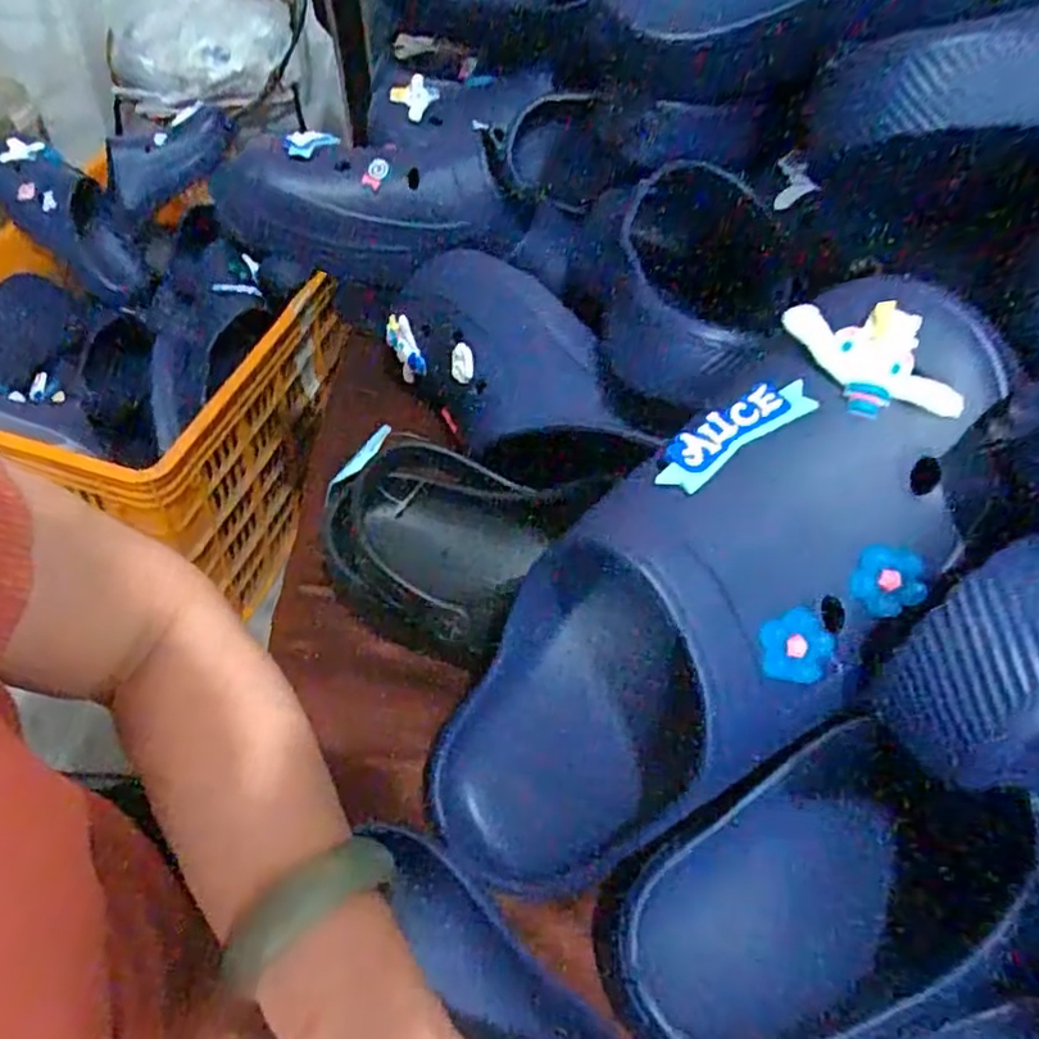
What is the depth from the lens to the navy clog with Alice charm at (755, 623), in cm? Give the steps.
Edges: (455, 860), (992, 327)
Real span across the line of sight ≈ 30.5 cm
Span in the image = sqrt((992 - 455)^2 + (860 - 327)^2) = 757 px
Focal length ≈ 770 px
Distance from the camera = focal length * real span / span in the image = 770 * 30.5 / 757 = 31.0 cm
